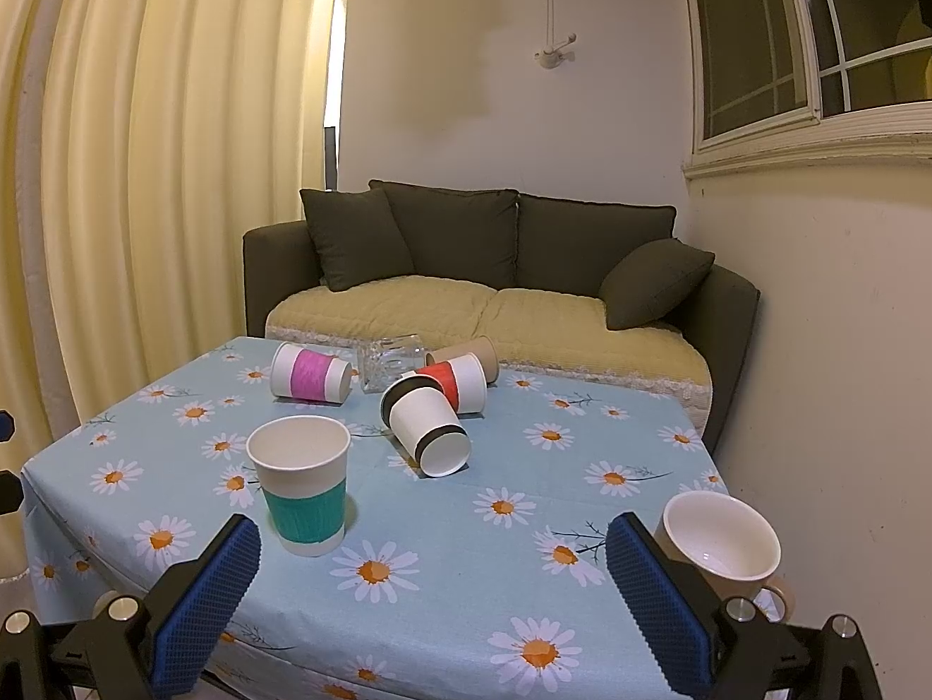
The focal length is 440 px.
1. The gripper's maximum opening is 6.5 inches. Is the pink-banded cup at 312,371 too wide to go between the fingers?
no
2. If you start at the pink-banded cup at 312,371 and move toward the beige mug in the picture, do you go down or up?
down
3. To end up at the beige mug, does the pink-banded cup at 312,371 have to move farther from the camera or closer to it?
closer
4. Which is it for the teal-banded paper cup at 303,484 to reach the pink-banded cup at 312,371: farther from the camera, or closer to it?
farther
